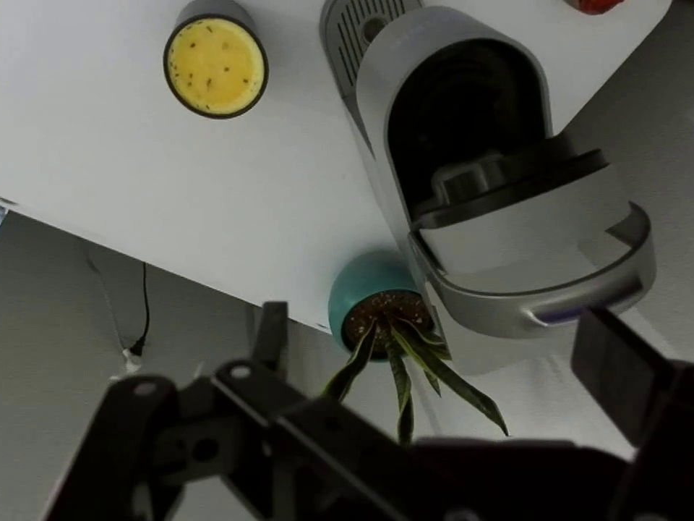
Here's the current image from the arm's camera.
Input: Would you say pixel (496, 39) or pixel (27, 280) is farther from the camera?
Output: pixel (27, 280)
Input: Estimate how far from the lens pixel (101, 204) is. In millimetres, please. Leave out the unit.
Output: 633
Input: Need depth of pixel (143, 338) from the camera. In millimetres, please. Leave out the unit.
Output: 1122
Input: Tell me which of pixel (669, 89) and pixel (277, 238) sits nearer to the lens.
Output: pixel (277, 238)
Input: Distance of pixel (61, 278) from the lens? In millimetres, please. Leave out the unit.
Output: 1118
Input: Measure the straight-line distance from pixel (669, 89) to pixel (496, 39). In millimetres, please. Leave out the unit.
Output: 677
